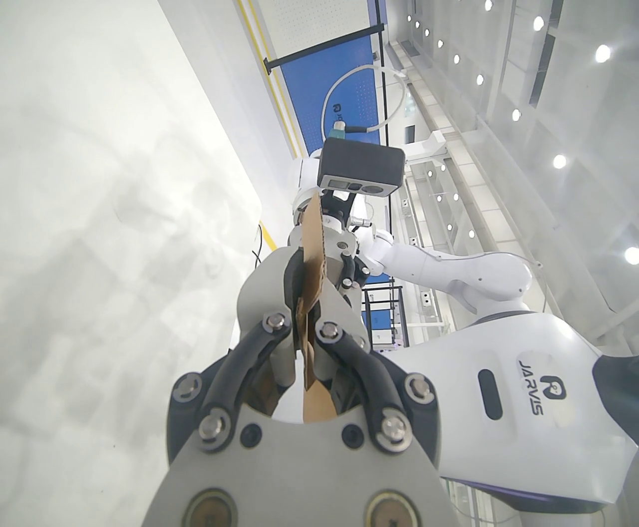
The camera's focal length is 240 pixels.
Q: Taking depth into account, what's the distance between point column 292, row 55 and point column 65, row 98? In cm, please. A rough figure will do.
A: About 283 cm
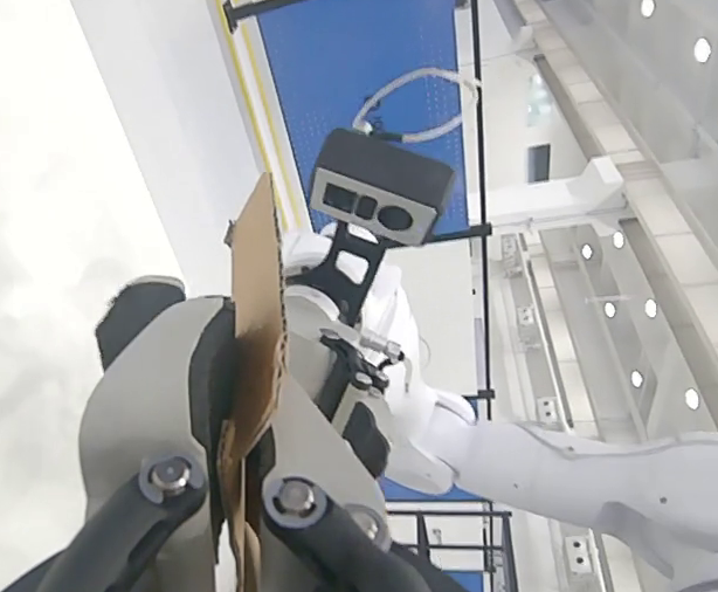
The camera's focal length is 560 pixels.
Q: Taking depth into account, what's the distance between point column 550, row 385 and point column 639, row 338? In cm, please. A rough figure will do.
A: About 91 cm
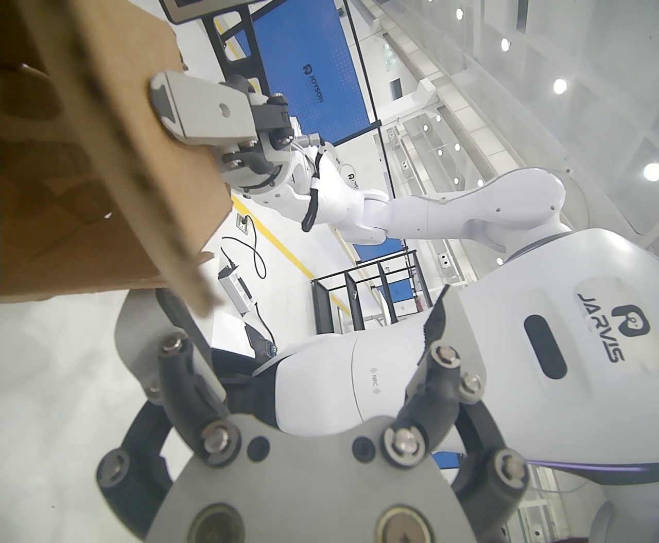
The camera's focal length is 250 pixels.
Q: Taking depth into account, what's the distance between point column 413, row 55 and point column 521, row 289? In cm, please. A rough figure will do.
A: About 641 cm
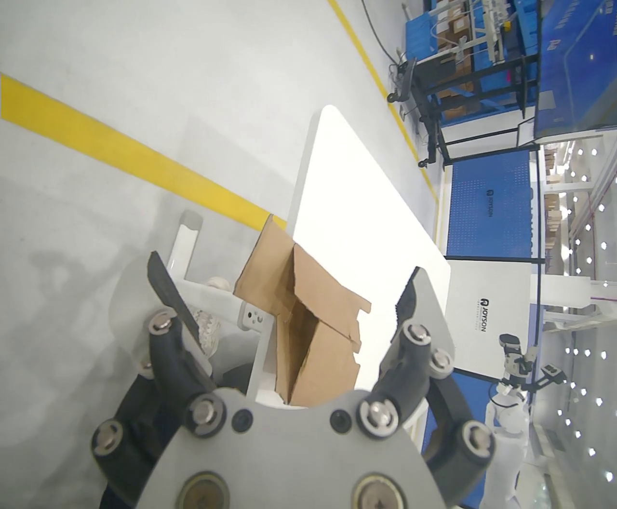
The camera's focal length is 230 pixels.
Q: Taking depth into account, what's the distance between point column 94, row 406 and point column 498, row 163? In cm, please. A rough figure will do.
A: About 453 cm
